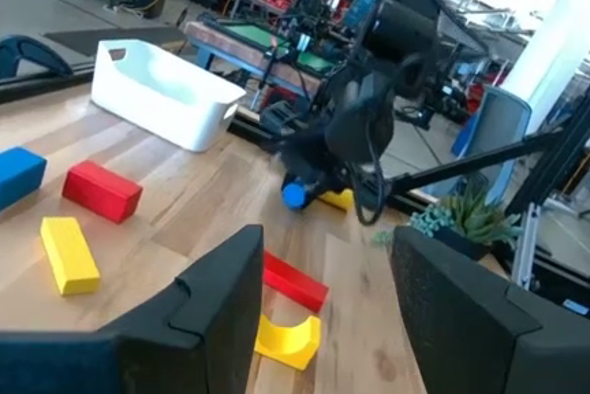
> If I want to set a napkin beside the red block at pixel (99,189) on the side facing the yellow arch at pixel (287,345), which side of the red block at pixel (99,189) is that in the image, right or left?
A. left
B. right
B. right
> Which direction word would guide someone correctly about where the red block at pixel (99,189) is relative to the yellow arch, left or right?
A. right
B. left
B. left
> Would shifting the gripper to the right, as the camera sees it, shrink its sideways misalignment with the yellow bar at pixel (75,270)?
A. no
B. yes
A. no
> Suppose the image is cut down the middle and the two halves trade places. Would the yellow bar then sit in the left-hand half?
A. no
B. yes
A. no
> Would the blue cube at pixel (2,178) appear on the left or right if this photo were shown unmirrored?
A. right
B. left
B. left
